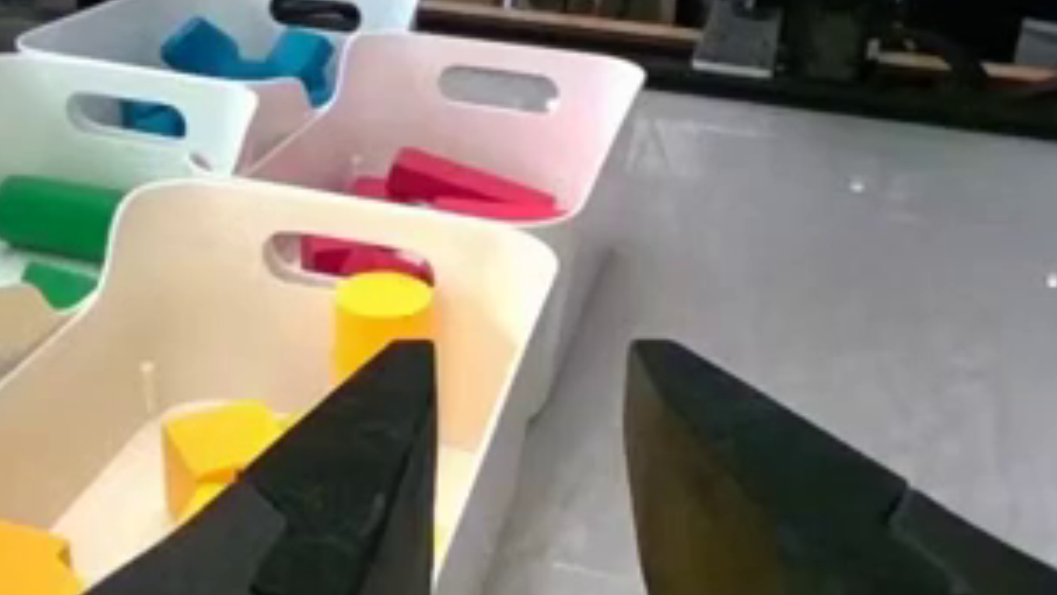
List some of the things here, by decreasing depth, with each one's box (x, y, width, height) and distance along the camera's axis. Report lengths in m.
- blue block: [266, 28, 70, 77], 0.602 m
- blue block: [161, 18, 95, 62], 0.596 m
- white plastic bin: [245, 32, 399, 384], 0.527 m
- red block: [388, 147, 168, 63], 0.521 m
- blue block: [122, 102, 64, 34], 0.483 m
- yellow block: [332, 273, 102, 112], 0.333 m

